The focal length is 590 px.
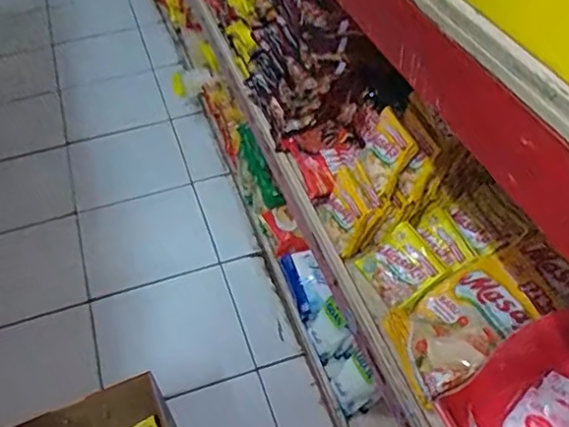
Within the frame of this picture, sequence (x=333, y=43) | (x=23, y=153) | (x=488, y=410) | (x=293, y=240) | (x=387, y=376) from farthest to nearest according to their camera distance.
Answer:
(x=23, y=153)
(x=293, y=240)
(x=333, y=43)
(x=387, y=376)
(x=488, y=410)

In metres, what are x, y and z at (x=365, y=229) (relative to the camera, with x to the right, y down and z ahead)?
(0.098, 0.021, 0.710)

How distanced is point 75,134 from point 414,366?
1.455 meters

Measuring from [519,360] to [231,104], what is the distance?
1112 mm

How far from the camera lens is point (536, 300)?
598 mm

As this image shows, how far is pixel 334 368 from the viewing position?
106.8 centimetres

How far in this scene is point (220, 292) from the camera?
1.313m

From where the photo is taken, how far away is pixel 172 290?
1326 millimetres

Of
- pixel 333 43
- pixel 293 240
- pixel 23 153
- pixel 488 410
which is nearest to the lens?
pixel 488 410

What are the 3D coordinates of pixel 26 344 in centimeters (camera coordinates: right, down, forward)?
(-55.0, 28.4, 127.6)

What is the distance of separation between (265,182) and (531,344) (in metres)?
0.794

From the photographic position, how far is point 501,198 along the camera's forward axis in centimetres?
69.3

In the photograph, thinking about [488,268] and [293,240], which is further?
[293,240]

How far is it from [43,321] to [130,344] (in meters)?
0.195

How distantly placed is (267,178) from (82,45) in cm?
130.4

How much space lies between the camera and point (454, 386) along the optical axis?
56.6 centimetres

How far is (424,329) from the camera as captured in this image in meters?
0.609

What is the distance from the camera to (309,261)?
1.173m

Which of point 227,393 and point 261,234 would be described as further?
point 261,234

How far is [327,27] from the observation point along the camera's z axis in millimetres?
741

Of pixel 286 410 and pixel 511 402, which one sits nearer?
pixel 511 402

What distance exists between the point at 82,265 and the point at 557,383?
1368 millimetres

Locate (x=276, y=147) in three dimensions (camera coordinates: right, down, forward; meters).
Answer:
(-0.010, -0.093, 0.871)
